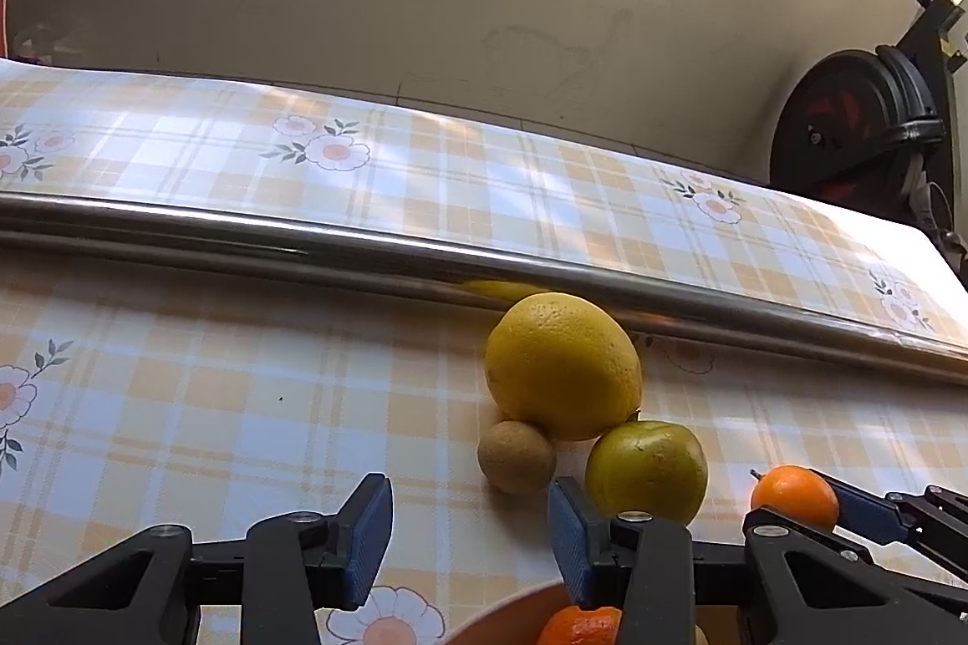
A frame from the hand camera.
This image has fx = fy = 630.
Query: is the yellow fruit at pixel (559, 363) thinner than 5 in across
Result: Yes
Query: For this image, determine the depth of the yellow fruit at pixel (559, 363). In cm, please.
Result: 22.5 cm
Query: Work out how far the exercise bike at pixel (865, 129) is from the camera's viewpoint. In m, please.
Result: 1.021 m
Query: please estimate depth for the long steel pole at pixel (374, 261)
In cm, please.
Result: 26.9 cm
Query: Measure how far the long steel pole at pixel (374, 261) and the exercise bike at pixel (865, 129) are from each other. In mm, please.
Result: 1196 mm
